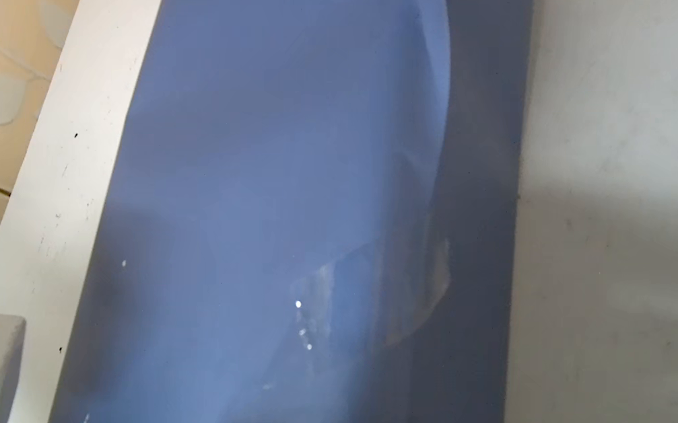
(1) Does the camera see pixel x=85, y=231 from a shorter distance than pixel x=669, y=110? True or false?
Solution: false
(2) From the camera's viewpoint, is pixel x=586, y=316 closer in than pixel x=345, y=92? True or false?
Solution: false
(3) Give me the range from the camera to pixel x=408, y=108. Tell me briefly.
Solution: It's about 3.8 inches away.
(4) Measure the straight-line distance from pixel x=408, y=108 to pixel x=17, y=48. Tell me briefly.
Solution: Close to 26.0 inches.
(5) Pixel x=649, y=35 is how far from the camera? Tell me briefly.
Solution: It's 5.6 inches away.
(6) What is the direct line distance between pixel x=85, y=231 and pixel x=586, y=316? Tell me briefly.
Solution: I'd say 14.3 inches.
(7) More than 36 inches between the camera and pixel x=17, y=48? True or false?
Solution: false
